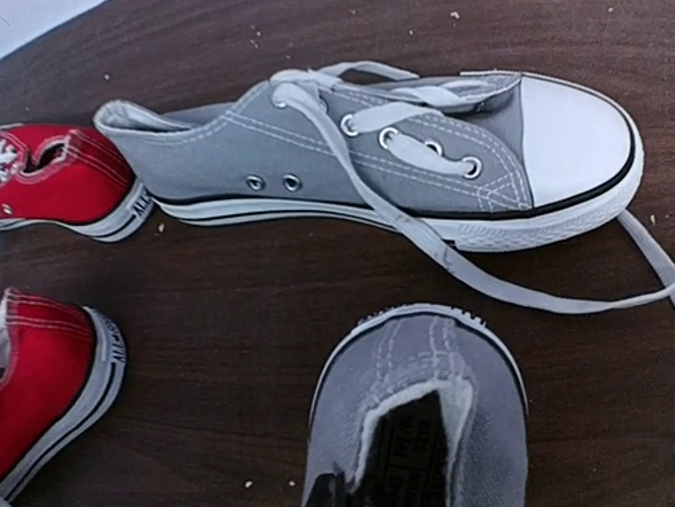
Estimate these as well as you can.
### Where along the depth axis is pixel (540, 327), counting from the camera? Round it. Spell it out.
seven inches

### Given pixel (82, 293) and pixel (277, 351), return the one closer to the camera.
pixel (277, 351)

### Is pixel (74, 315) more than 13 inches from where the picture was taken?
no

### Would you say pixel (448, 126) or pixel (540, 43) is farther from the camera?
pixel (540, 43)

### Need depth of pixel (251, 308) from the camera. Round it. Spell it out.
nine inches

